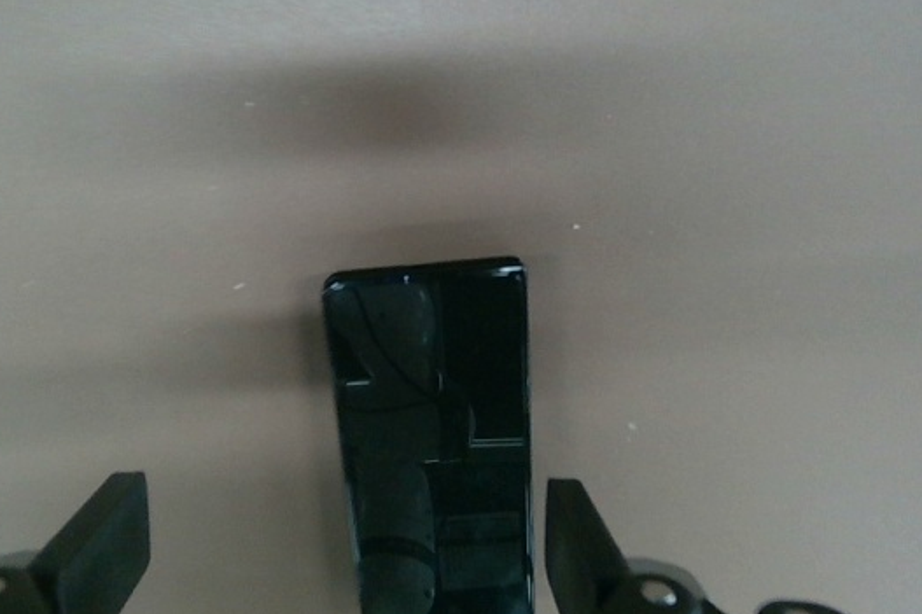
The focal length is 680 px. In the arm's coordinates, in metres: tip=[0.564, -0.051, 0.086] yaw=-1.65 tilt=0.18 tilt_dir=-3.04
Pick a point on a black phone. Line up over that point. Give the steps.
Black phone: pixel (426, 340)
Where the gripper would land: (357, 352)
Offset right in the image ≈ 0.024 m
Offset up in the image ≈ 0.004 m
Image right, in the arm's axes = (cos(yaw), sin(yaw)) = (cos(-1.65), sin(-1.65)) = (-0.079, -0.997)
Image up, in the arm's axes = (-sin(yaw), cos(yaw)) = (0.997, -0.079)
Move = offset right * image right + offset up * image up = 0.024 * (-0.079, -0.997) + 0.004 * (0.997, -0.079) = (0.002, -0.024) m
Target = tip + move = (0.564, -0.051) + (0.002, -0.024) = (0.566, -0.075) m
Length of the move = sqrt(0.002^2 + (-0.024)^2) = 0.024 m
Lined up before the move (within 0.02 m)? 0.024 >= 0.02, so no
